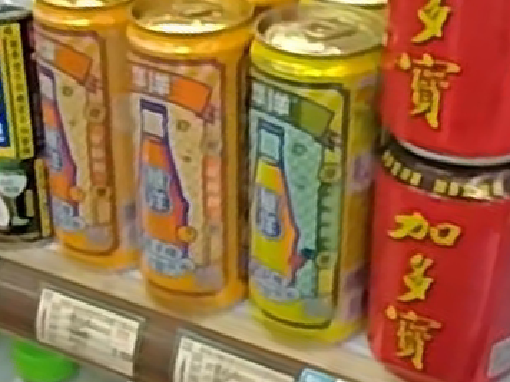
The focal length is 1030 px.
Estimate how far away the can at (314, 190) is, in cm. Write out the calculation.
Opposite edges: (320, 1), (297, 337)
Actual size ≈ 14.7 cm
Apparent size = sqrt((320 - 297)^2 + (337 - 1)^2) = 337 px
Depth = focal length * actual size / apparent size = 1030 * 14.7 / 337 = 44.9 cm
